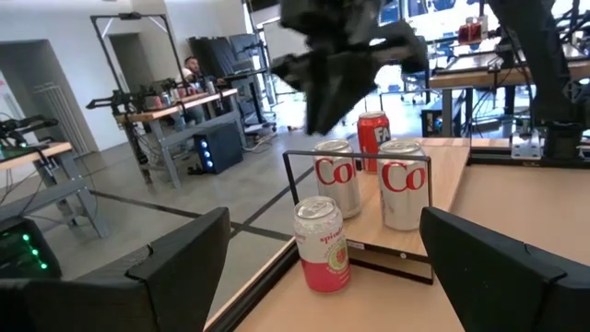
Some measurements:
To bring the tool in line with the white-and-red can at column 402, row 174, nudge it right.
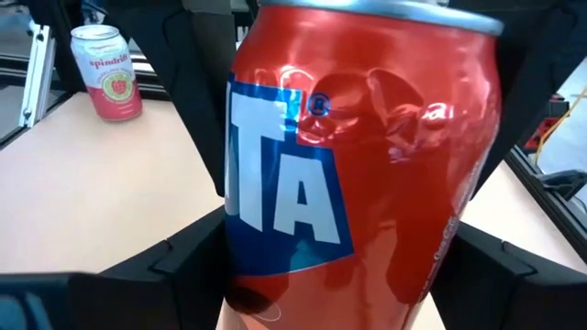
To bring the tool in line with the can at column 101, row 50, nudge it left.
